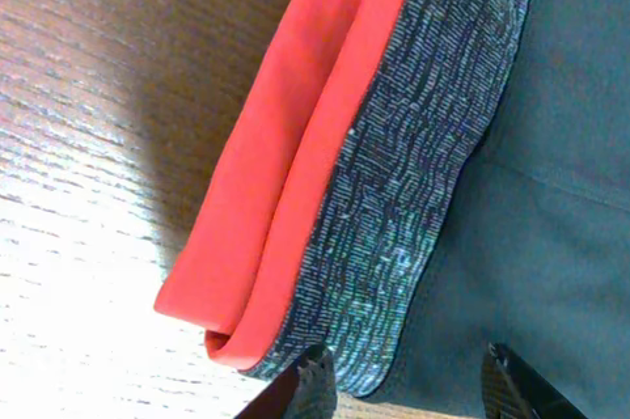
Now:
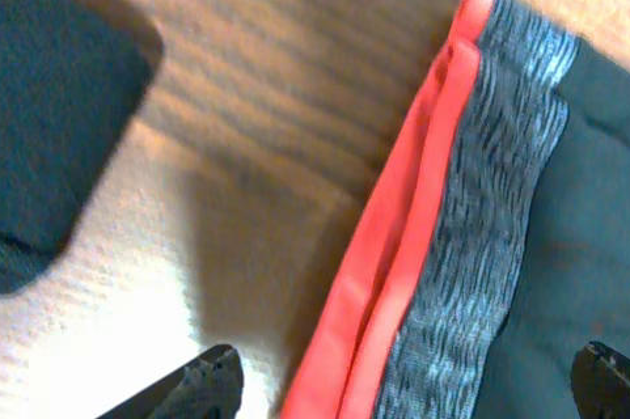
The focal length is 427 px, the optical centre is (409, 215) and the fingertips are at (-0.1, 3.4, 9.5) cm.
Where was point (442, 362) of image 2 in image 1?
[406, 173]
